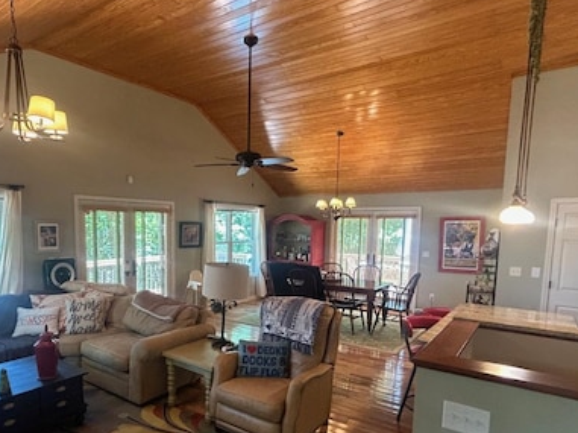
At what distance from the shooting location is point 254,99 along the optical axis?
20.6ft

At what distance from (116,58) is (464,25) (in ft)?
12.9

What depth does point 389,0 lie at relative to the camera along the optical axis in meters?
3.96

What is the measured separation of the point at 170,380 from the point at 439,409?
2.37 metres

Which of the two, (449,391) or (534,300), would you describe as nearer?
(449,391)

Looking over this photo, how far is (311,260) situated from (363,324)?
2.38 metres

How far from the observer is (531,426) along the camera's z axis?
1.51 meters

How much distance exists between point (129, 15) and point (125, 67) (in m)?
1.50

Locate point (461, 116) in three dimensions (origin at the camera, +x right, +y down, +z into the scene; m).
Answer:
(2.25, -1.27, 5.90)

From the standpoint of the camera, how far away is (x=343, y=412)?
3.35 m

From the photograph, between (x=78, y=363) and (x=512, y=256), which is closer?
(x=78, y=363)

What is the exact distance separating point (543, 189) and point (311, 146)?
349 centimetres

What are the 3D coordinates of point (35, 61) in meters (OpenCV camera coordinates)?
(-3.06, -1.83, 4.61)

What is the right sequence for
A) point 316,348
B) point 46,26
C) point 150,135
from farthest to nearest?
point 150,135
point 46,26
point 316,348

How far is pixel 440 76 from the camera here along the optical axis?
5224 mm

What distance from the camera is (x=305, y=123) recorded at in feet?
21.6

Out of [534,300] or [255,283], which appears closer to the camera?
[534,300]

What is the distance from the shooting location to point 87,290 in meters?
4.12

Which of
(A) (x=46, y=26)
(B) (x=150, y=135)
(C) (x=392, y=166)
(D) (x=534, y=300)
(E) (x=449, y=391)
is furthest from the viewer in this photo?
(C) (x=392, y=166)

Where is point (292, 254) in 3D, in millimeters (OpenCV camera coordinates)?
(8, 933, 9099)

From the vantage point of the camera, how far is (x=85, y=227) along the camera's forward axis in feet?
16.8

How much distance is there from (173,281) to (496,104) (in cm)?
521

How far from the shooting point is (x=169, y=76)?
5758 mm
